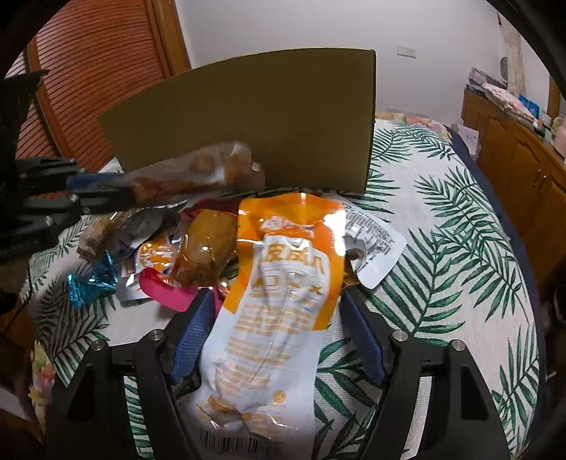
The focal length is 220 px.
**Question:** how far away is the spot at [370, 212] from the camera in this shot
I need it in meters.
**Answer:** 0.167 m

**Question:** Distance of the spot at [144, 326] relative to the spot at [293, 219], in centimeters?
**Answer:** 12.7 cm

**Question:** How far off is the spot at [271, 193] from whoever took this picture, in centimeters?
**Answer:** 19.8 cm

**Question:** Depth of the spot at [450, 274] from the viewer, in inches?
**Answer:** 4.6 in

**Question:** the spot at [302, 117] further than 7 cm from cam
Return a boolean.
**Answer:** true

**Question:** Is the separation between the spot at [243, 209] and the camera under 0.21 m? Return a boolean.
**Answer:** true

